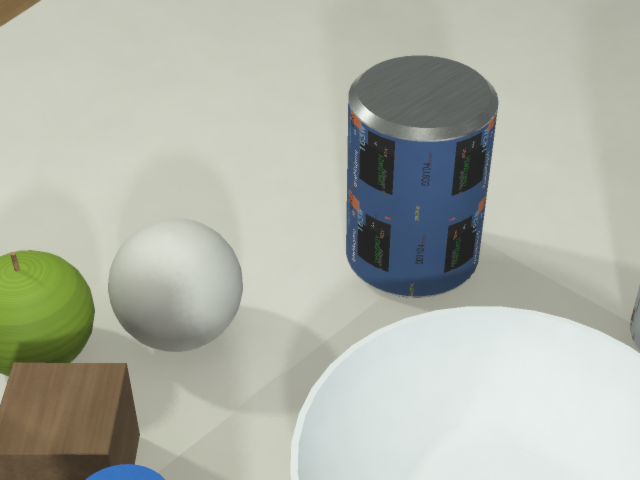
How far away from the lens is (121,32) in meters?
0.779

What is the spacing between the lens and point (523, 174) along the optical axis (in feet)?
2.109

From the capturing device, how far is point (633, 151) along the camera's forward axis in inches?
26.01

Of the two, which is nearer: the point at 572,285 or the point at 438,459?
the point at 438,459

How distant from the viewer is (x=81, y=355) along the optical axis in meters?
0.529

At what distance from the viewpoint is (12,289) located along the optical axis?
48.3 cm

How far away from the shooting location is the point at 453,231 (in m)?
0.528

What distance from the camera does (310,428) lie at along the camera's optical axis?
1.462ft

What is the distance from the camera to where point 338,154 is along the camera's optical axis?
66.0cm

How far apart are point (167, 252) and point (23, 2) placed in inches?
70.04

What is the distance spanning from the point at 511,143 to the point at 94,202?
0.265m

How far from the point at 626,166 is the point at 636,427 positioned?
23.1 centimetres

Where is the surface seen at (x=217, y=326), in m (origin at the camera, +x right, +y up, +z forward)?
(-0.050, -0.042, 0.504)

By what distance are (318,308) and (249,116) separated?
189 mm

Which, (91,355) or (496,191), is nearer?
(91,355)

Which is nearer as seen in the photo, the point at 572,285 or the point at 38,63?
the point at 572,285

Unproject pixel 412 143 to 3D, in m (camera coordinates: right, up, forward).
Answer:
(0.043, 0.045, 0.488)
